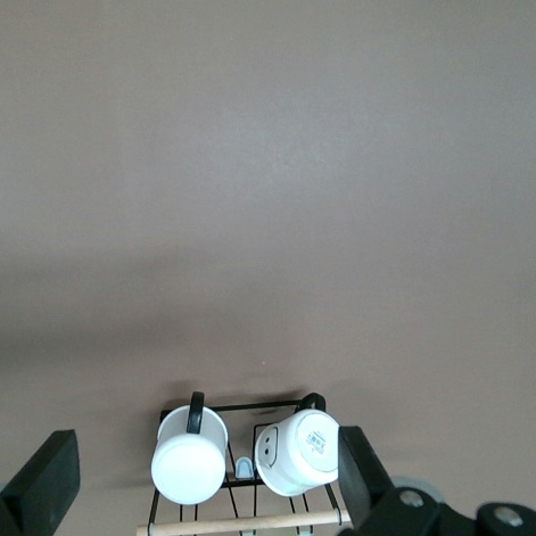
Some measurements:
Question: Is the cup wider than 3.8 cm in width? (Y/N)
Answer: Y

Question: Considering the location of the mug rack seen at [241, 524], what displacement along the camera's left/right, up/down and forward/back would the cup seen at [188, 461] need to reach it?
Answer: 6.2 cm right / 8.7 cm down / 2.5 cm forward

